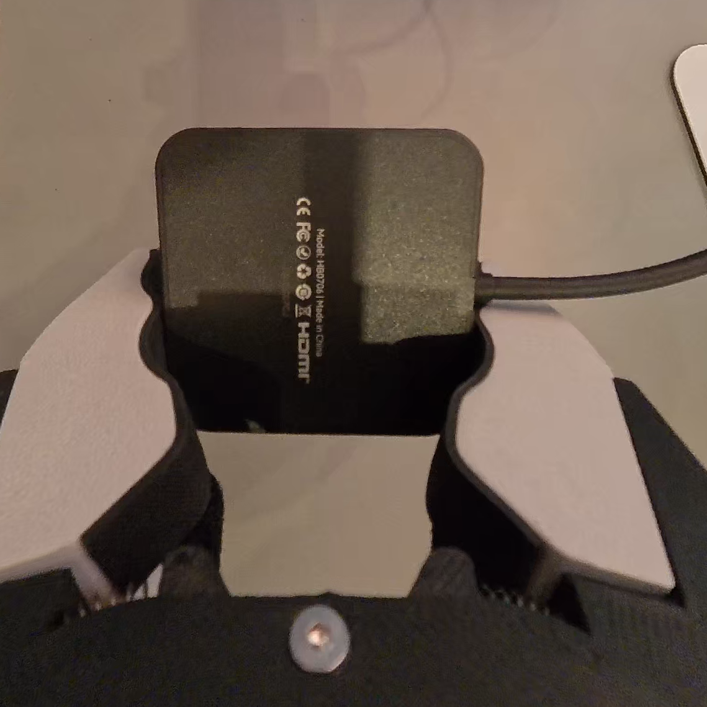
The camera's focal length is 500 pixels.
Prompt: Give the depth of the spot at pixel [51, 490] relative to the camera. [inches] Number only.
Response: 2.6

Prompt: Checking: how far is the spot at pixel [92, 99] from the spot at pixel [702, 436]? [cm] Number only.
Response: 37.2

